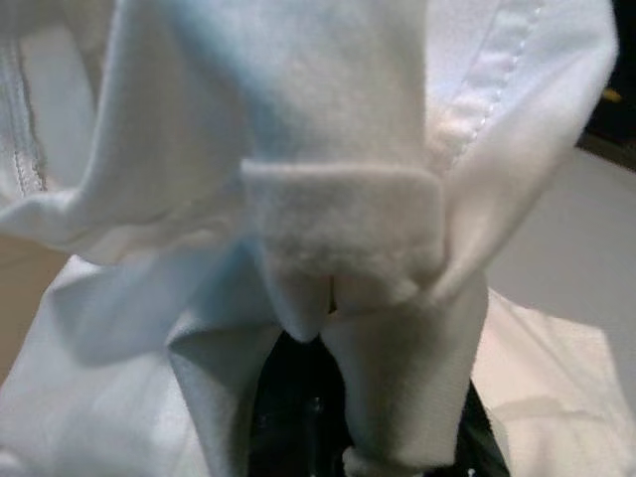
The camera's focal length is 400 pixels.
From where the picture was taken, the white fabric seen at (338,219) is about 0.052 m away.
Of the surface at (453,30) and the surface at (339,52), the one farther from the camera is the surface at (453,30).
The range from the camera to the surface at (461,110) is 0.068 m.
